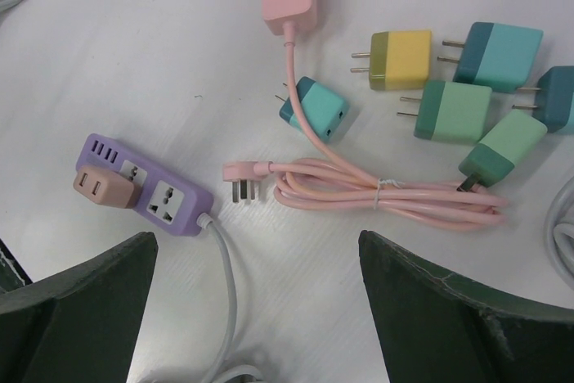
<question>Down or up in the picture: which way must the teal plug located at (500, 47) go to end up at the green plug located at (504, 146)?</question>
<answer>Down.</answer>
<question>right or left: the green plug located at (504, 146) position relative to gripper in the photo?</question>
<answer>Right.</answer>
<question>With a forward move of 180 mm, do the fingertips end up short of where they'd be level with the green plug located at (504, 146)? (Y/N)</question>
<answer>N.</answer>
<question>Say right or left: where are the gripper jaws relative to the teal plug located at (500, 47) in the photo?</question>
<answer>Left.</answer>
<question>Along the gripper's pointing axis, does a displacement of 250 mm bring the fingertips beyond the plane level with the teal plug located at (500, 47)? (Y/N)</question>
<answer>Y.</answer>
